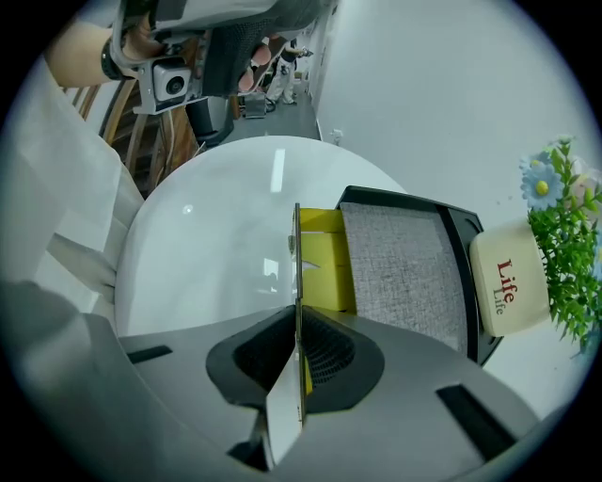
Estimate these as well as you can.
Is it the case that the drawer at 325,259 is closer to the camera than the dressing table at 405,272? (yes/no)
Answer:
No
